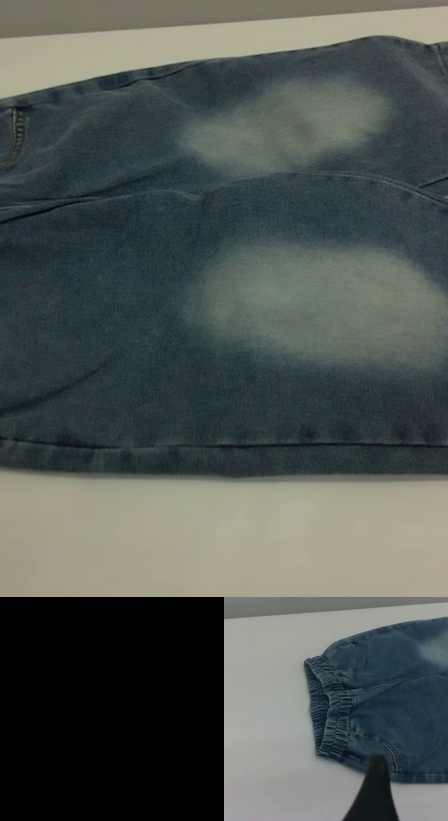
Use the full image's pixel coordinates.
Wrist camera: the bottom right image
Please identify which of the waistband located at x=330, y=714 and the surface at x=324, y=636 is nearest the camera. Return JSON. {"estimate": "waistband located at x=330, y=714"}
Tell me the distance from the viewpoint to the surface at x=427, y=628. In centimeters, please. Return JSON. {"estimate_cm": 65.0}
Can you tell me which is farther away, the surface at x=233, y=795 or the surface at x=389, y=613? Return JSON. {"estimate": "surface at x=389, y=613"}
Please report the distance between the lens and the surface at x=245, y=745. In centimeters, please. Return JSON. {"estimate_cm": 48.0}
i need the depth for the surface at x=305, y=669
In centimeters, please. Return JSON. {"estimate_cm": 58.0}
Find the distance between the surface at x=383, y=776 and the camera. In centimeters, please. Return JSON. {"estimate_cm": 10.4}
